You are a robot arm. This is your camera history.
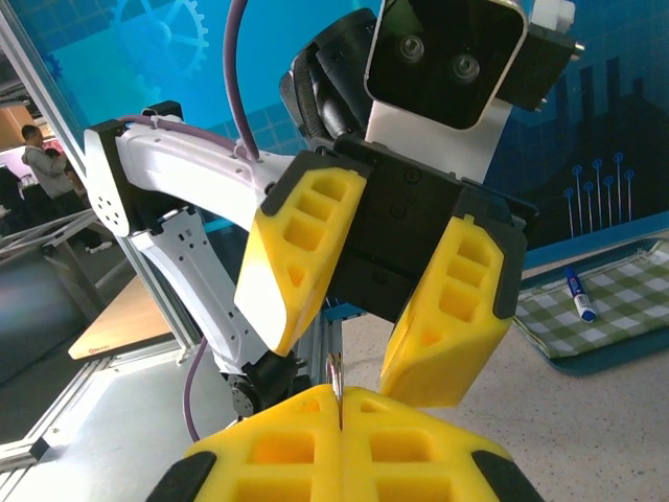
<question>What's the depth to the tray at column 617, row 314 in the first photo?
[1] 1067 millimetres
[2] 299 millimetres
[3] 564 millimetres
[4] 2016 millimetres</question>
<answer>[3] 564 millimetres</answer>
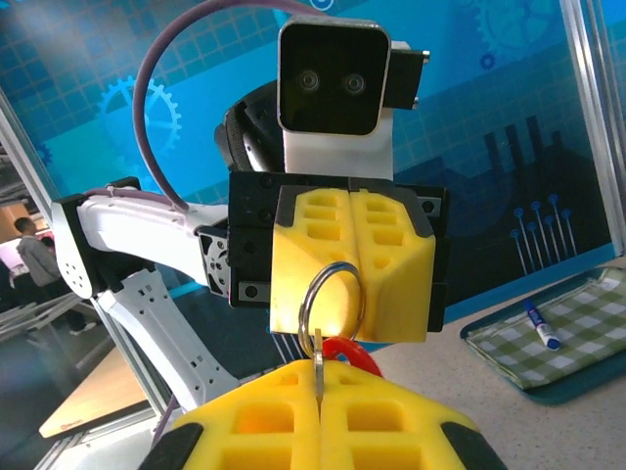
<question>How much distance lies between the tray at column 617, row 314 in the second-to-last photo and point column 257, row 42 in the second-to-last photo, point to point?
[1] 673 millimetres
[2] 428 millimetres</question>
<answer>[1] 673 millimetres</answer>
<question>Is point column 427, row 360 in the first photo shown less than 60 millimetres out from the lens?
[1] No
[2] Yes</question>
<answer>[1] No</answer>
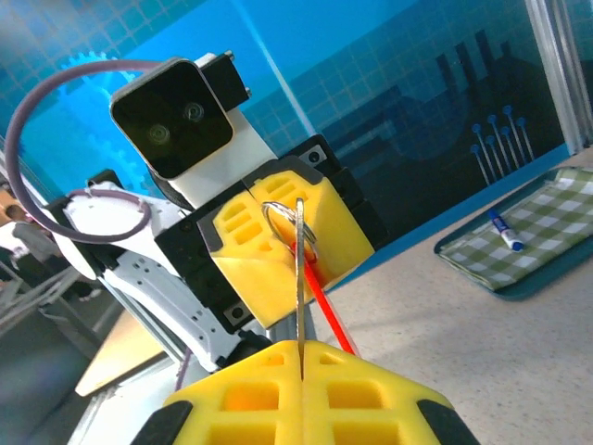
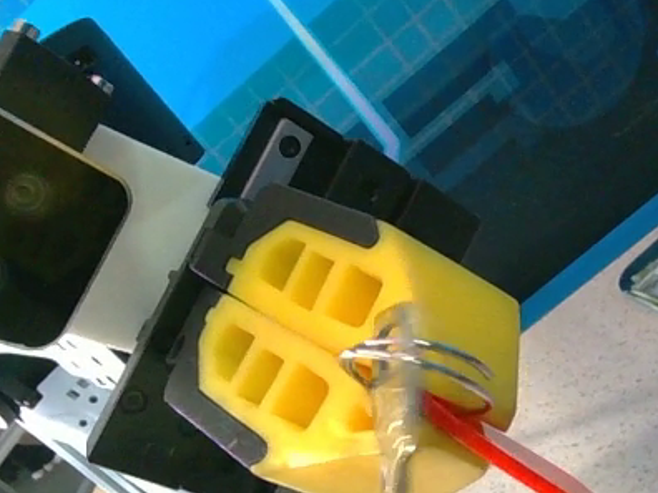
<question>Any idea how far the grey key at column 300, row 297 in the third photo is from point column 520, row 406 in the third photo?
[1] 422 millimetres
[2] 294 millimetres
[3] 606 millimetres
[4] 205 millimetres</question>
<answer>[1] 422 millimetres</answer>
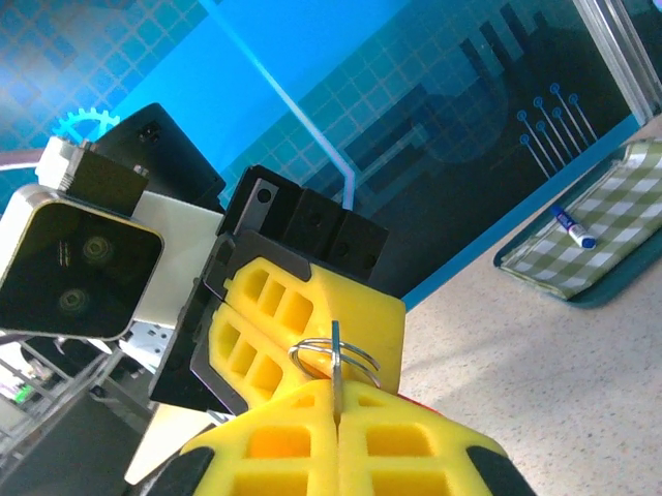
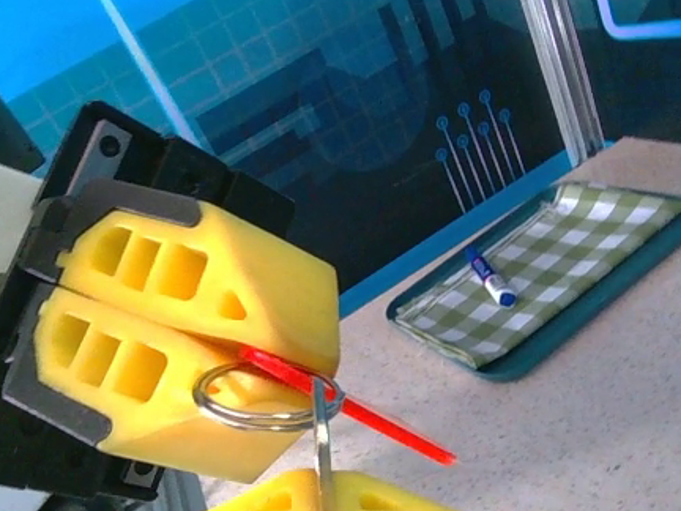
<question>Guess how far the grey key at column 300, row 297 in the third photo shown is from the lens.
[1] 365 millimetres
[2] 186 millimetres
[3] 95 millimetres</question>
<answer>[3] 95 millimetres</answer>
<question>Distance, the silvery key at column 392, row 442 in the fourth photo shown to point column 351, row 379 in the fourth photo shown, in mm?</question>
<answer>16 millimetres.</answer>
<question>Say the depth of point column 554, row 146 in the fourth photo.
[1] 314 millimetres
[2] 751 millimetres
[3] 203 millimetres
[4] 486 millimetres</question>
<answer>[2] 751 millimetres</answer>
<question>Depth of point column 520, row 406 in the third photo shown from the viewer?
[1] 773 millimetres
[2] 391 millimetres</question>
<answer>[2] 391 millimetres</answer>
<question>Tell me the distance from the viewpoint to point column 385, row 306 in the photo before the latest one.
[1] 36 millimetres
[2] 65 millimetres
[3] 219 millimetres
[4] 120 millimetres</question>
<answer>[4] 120 millimetres</answer>
